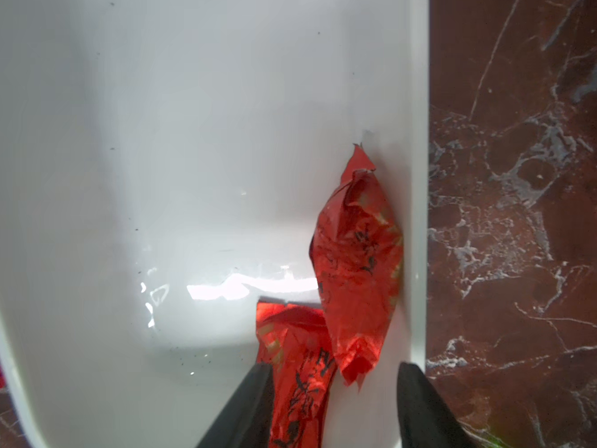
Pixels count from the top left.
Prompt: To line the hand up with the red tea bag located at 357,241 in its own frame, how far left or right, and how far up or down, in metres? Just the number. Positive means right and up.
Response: 0.009, 0.021

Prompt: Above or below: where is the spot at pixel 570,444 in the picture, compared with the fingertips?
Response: below

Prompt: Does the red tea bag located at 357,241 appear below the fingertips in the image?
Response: no

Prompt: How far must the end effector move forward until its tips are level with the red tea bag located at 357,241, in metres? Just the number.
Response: 0.041

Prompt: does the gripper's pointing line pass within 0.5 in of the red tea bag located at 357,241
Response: no

